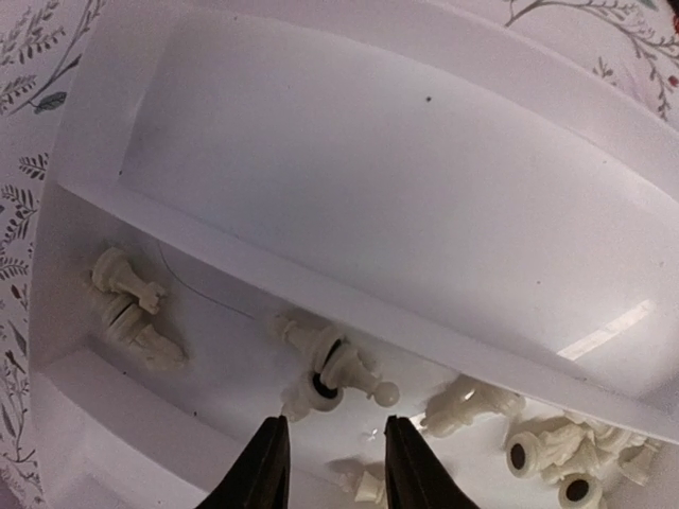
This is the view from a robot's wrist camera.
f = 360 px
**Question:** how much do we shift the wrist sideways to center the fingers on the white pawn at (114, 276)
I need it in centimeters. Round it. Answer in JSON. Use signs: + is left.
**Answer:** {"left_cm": 8}

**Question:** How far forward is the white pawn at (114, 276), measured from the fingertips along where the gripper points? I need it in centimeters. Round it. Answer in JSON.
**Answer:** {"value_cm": 4}

